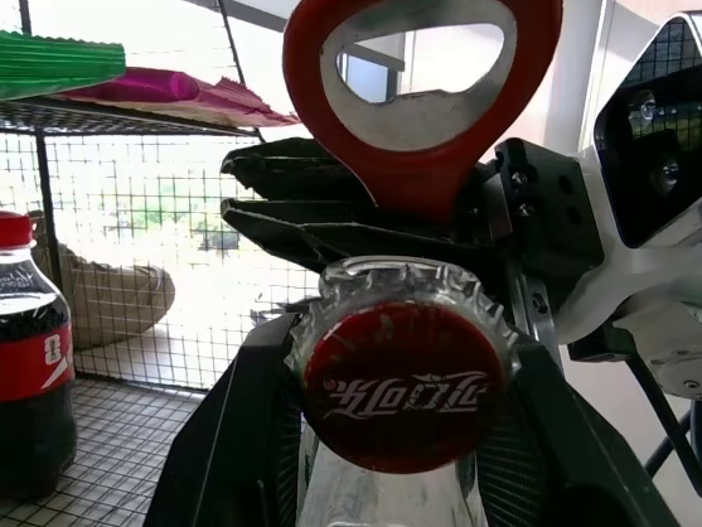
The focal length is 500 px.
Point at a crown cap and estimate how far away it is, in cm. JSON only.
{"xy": [401, 381], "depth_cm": 6.9}
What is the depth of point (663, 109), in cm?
10.5
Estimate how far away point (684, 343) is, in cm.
16.4
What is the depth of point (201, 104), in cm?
19.9
